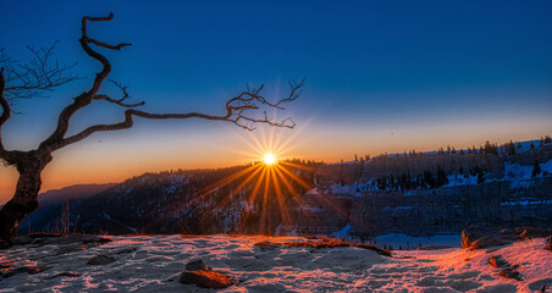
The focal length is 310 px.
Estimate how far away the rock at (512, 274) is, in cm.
384.7
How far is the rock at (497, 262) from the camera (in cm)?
442.8
